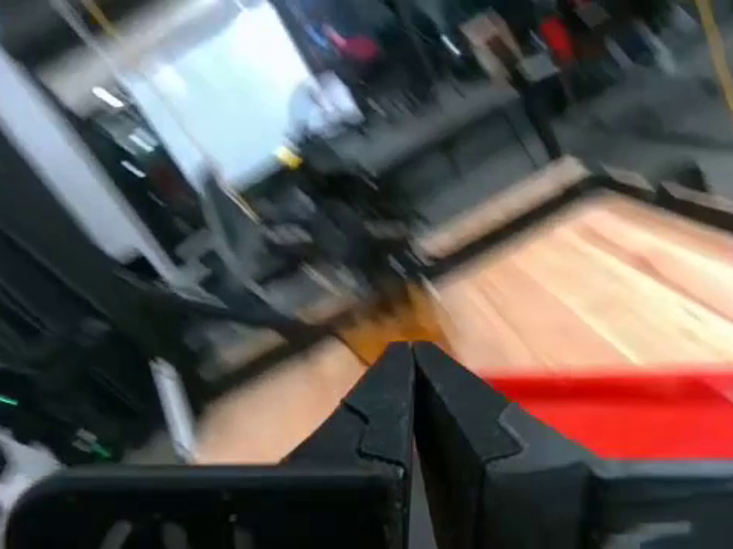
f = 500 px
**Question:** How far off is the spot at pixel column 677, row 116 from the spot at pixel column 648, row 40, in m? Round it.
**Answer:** 0.59 m

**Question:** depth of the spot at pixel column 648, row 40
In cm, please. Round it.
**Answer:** 327 cm

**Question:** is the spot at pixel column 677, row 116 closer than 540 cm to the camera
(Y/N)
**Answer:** Y

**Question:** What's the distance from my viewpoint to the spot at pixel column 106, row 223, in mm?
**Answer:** 3296 mm

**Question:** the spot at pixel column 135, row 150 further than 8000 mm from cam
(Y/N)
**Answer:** N

